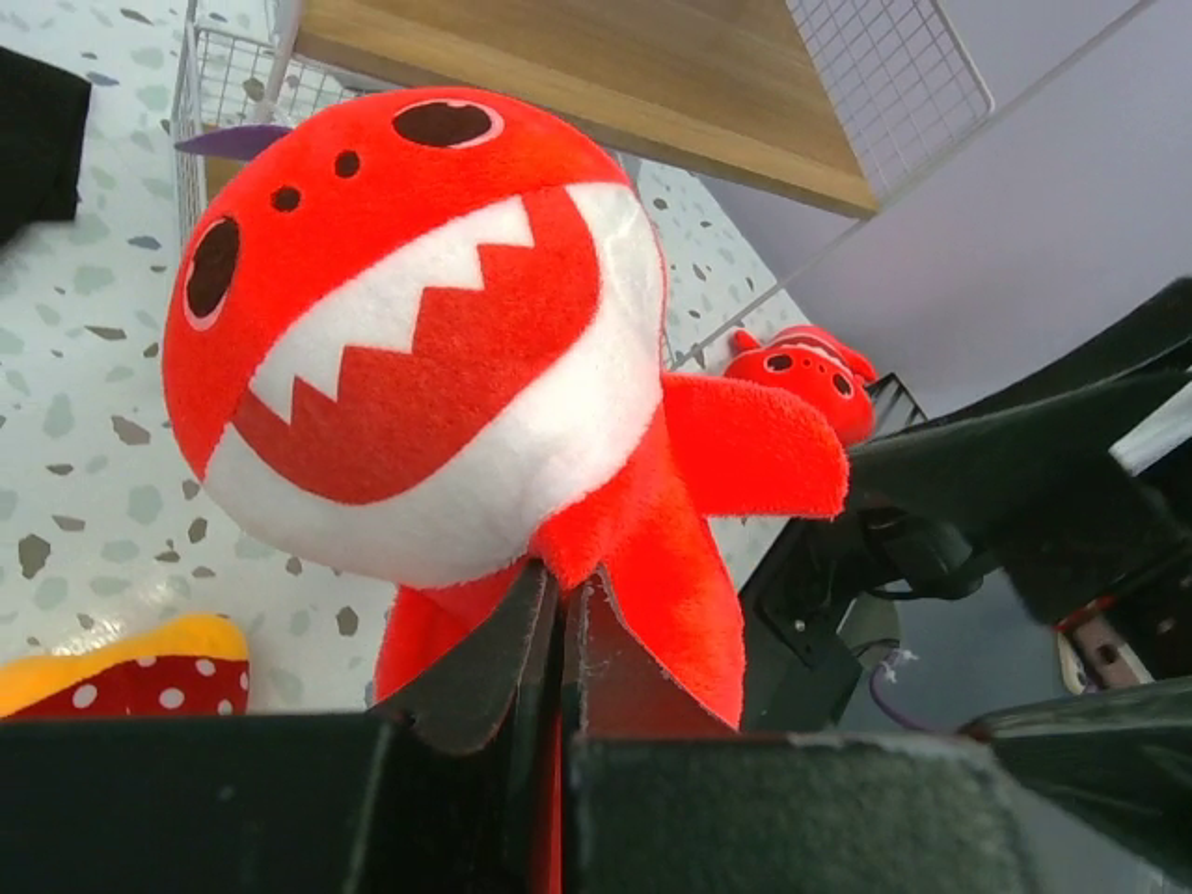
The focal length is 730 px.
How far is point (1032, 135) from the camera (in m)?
0.642
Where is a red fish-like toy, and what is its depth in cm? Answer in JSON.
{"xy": [419, 392], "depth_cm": 11.9}
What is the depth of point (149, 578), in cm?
35.5
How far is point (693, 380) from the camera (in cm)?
15.3
